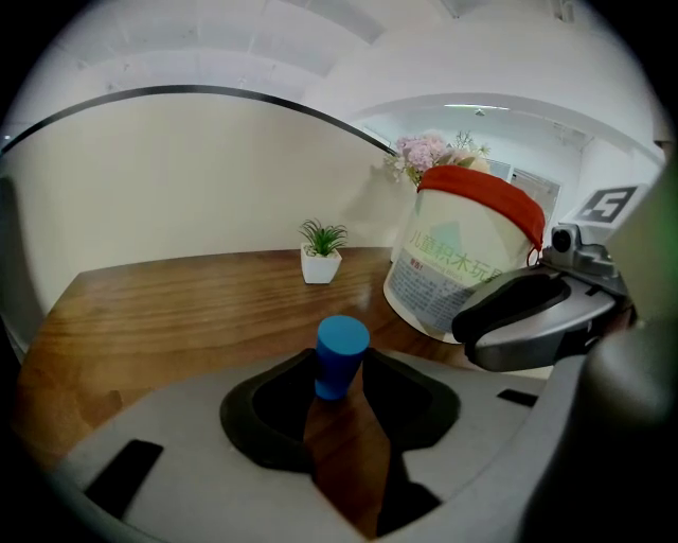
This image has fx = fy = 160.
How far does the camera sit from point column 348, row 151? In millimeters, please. 279 millimeters.
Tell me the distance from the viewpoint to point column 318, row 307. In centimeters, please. 19.2 centimeters.
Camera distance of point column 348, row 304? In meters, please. 0.210 meters.
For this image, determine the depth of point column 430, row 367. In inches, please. 2.4 inches.
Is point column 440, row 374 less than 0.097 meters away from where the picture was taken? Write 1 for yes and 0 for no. 1
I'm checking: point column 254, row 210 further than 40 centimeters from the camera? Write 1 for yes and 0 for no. 0
